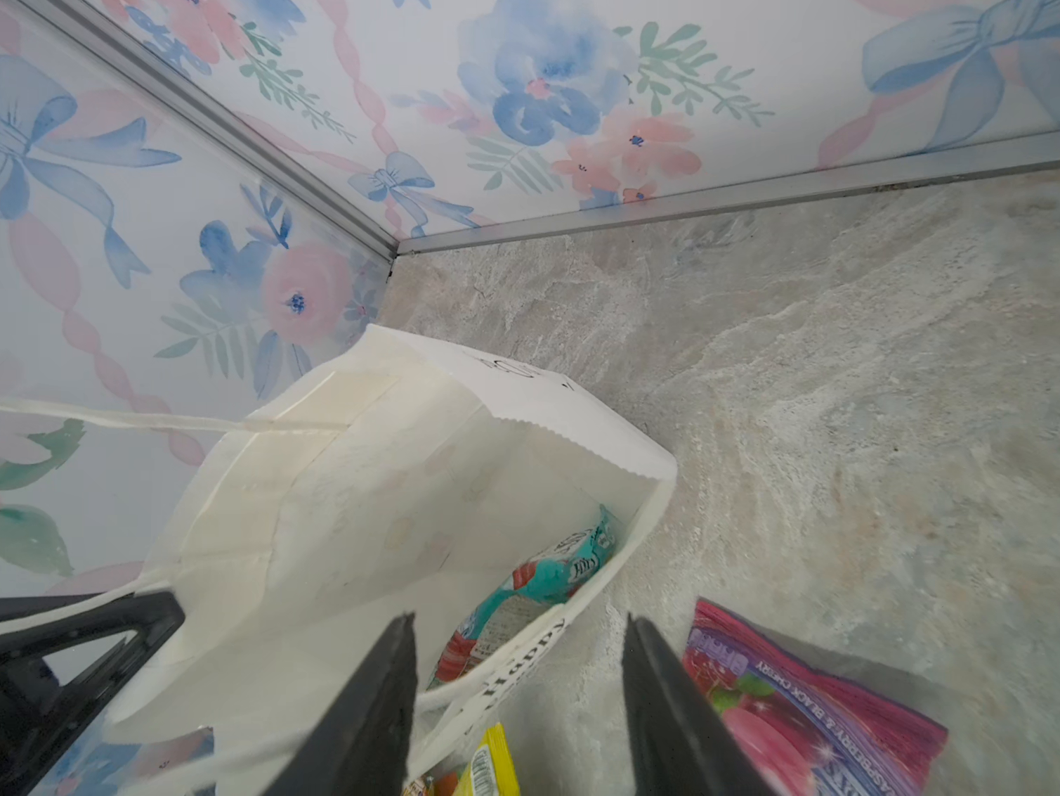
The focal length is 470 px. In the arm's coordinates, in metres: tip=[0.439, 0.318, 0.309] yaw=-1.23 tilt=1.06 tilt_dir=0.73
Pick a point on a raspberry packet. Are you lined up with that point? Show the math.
Raspberry packet: at (825, 738)
Where the gripper would land if lowered vertically: (771, 639)
Error right in the image: about 0.022 m
Error up in the image: about -0.043 m
Image right, in the arm's axes = (cos(yaw), sin(yaw)) = (cos(-1.23), sin(-1.23)) = (0.334, -0.942)
Image up, in the arm's axes = (-sin(yaw), cos(yaw)) = (0.942, 0.334)
Move = error right * image right + error up * image up = 0.022 * (0.334, -0.942) + (-0.043) * (0.942, 0.334) = (-0.033, -0.035) m
New position = tip + move = (0.439, 0.318) + (-0.033, -0.035) = (0.406, 0.283) m
Distance to move = sqrt((-0.033)^2 + (-0.035)^2) = 0.048 m
Lined up (within 0.02 m)? 0.048 >= 0.02, so no
